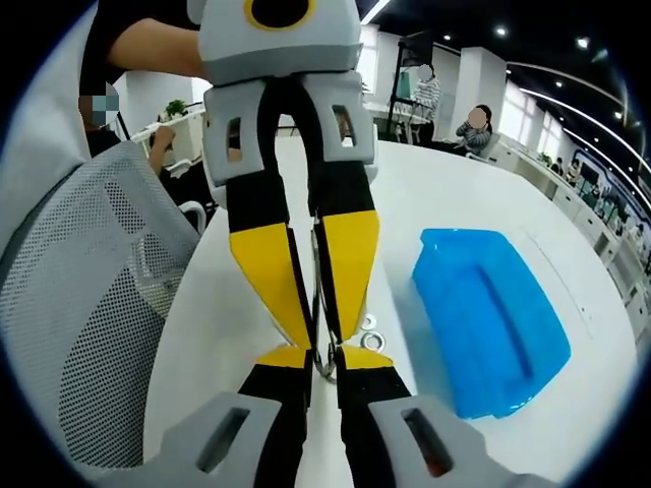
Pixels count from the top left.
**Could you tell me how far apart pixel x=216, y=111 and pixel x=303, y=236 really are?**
17.8 cm

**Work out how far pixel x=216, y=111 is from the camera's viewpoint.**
7.7 cm

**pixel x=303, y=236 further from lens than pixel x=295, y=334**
yes

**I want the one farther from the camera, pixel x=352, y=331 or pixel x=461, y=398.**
pixel x=461, y=398

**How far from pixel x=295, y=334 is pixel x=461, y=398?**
14.0 cm

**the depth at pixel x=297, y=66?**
7.8 cm

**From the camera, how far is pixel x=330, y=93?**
8.4 cm

